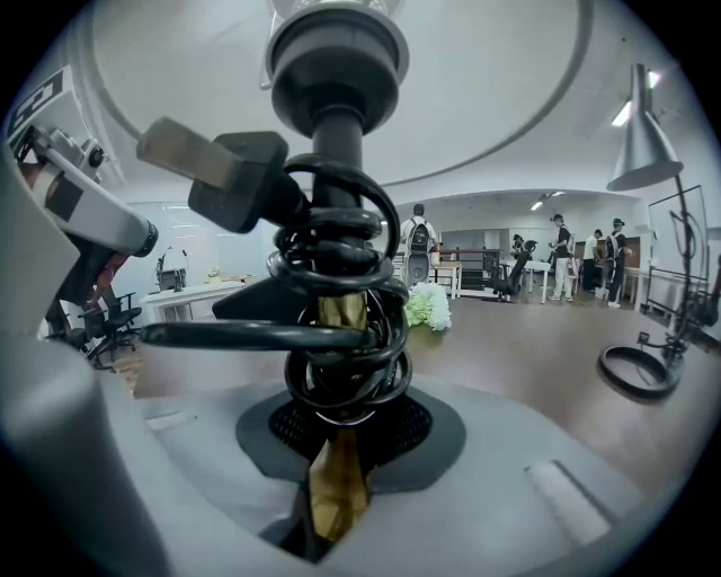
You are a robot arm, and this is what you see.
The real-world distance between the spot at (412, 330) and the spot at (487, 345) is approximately 13.9 centimeters.
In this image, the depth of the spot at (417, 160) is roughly 311.3 centimeters.
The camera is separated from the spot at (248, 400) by 15.3 centimeters.
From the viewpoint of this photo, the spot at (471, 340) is 25.8 centimeters away.
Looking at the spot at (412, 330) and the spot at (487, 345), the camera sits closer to the spot at (487, 345).
